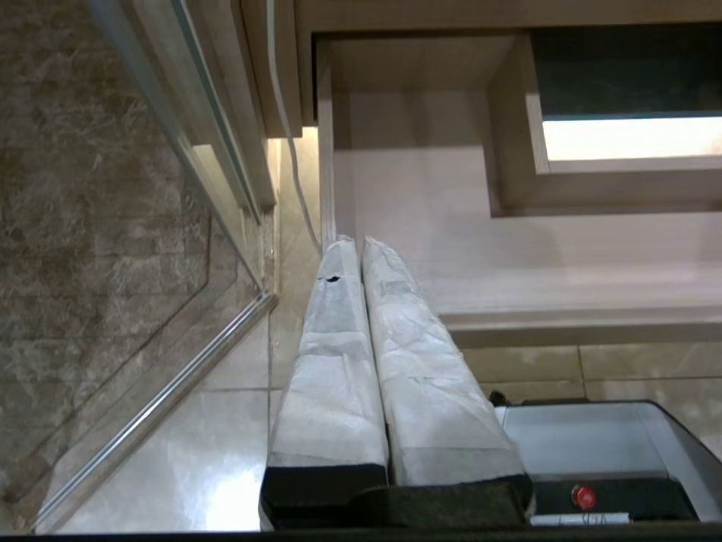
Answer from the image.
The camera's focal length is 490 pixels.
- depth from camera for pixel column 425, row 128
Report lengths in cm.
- 72.4 cm
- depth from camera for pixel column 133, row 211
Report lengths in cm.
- 89.3 cm
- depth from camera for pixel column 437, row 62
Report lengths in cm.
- 67.3 cm
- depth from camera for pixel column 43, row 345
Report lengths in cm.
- 80.2 cm
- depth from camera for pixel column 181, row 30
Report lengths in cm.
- 40.2 cm
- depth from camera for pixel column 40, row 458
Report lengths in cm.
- 76.3 cm
